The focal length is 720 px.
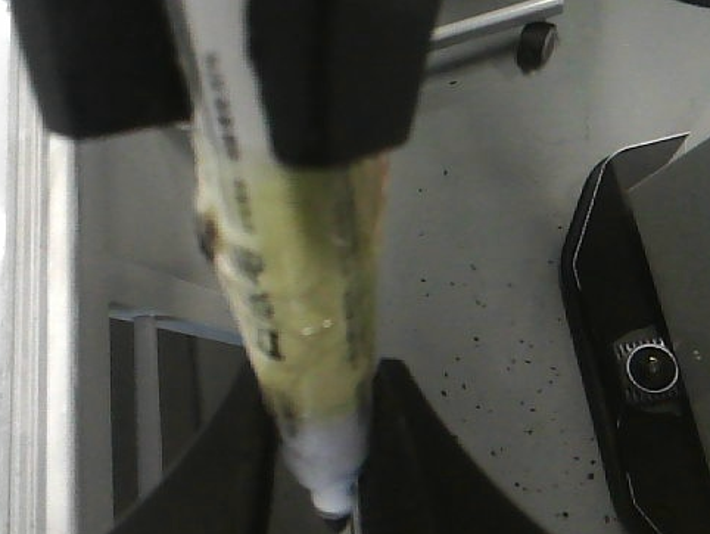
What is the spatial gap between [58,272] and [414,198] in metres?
0.862

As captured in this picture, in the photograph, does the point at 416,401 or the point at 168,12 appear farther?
the point at 416,401

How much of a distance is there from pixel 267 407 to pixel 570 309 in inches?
34.17

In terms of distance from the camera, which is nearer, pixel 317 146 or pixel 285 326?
pixel 317 146

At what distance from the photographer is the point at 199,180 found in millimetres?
79

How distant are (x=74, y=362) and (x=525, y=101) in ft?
3.045

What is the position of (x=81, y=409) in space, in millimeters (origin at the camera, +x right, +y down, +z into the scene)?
(-77, 40, 206)

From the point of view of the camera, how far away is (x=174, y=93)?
0.072 metres

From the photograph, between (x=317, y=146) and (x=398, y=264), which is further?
(x=398, y=264)

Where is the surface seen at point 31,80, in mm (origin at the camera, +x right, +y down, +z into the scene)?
(-30, -17, 66)

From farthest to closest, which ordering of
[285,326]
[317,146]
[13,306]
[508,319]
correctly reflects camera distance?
[508,319], [13,306], [285,326], [317,146]

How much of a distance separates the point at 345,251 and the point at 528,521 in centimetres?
3.3

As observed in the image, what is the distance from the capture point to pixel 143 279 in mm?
331

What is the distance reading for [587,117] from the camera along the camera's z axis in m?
1.008

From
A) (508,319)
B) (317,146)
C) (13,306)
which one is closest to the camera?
(317,146)

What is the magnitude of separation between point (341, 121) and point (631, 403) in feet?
2.621

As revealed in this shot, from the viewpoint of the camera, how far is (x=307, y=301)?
0.087 meters

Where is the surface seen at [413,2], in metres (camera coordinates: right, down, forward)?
(0.005, -0.023, 0.061)

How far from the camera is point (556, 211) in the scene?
3.248 ft

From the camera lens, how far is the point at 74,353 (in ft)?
0.678

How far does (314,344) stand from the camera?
0.304 feet

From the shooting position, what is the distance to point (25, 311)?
205 mm

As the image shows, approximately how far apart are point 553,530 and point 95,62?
0.950 meters
